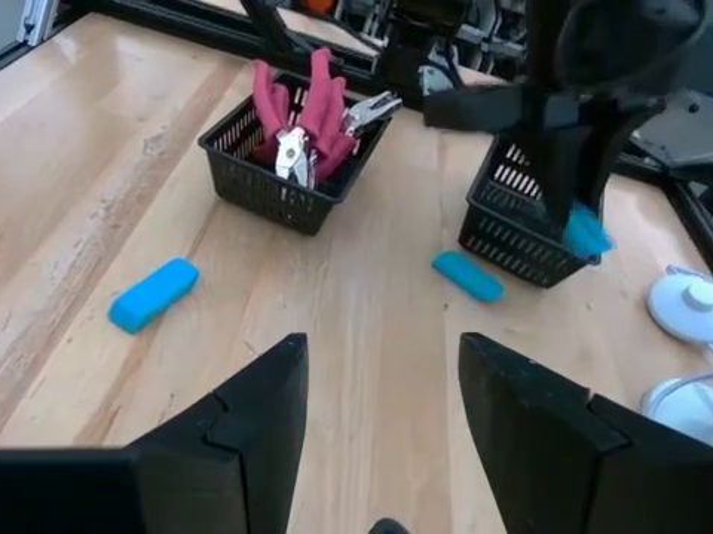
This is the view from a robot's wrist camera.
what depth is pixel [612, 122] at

approximately 28.9 cm

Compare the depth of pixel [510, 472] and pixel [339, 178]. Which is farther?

pixel [339, 178]

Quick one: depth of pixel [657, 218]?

approximately 56.9 cm

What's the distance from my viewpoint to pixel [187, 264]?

approximately 31.3 cm

